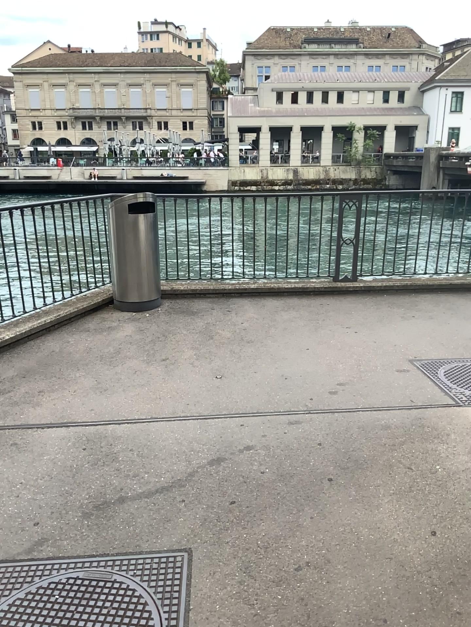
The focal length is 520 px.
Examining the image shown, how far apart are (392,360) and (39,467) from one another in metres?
2.56

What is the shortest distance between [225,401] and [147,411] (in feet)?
1.64

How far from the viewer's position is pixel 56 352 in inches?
165

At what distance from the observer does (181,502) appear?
2396mm

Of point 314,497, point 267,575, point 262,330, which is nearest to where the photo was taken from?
point 267,575

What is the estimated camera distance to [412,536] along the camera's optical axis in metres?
2.13

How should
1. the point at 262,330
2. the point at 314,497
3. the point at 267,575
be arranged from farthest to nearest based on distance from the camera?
the point at 262,330, the point at 314,497, the point at 267,575

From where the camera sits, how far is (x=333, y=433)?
9.55 ft

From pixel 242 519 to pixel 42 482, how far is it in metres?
1.03

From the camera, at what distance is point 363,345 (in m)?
4.24

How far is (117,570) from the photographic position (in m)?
2.03

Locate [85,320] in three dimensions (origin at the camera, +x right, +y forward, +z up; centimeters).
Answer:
(-142, 496, -14)

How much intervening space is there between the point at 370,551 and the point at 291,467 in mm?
625

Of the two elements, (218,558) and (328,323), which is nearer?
(218,558)

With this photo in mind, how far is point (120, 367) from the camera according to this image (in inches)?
154

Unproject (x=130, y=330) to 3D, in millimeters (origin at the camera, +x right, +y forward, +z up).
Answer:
(-945, 4707, -218)

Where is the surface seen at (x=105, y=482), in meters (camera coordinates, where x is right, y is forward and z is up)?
(-0.63, 2.55, -0.86)

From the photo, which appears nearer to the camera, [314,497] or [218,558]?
[218,558]

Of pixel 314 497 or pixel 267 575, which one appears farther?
pixel 314 497

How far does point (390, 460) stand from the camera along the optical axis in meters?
2.64

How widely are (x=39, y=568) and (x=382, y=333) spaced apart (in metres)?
3.28

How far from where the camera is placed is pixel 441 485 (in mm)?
2436

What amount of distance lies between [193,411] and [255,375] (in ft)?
2.22
